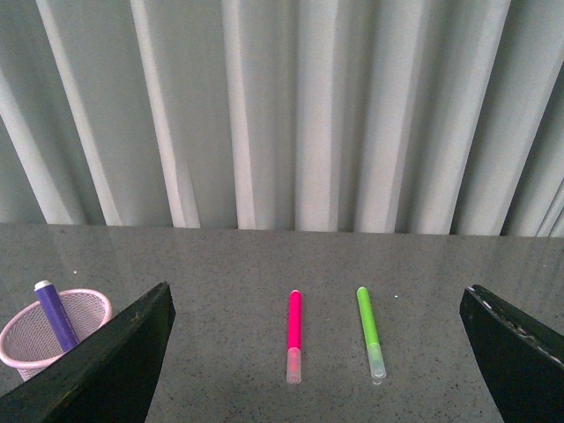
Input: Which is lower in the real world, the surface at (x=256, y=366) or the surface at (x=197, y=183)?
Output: surface at (x=256, y=366)
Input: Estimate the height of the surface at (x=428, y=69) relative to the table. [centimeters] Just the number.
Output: 27.3
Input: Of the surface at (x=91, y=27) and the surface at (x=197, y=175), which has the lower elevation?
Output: surface at (x=197, y=175)
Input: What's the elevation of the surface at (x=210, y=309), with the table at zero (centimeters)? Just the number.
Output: 0.0
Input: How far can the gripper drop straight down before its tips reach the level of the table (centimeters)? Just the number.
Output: 26.7
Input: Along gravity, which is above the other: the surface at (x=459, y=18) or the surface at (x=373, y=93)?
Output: surface at (x=459, y=18)
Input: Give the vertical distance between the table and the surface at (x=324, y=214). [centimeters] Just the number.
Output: 3.0
